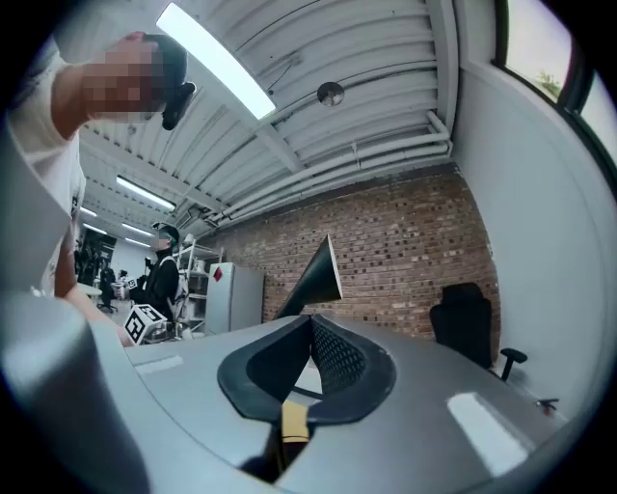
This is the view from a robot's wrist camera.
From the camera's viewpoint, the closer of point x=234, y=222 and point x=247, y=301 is point x=247, y=301.
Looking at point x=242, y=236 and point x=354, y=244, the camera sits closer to point x=354, y=244.
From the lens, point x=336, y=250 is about 5 feet away.
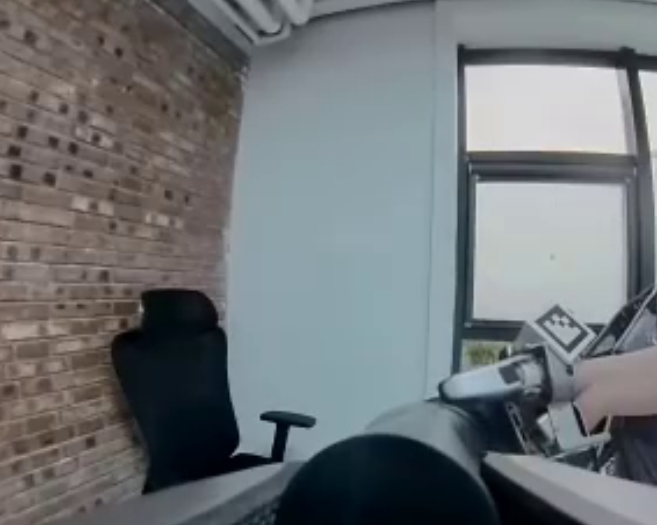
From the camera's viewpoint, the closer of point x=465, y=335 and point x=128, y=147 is point x=128, y=147.
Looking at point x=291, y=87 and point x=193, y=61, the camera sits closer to point x=193, y=61.
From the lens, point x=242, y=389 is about 6 feet away.
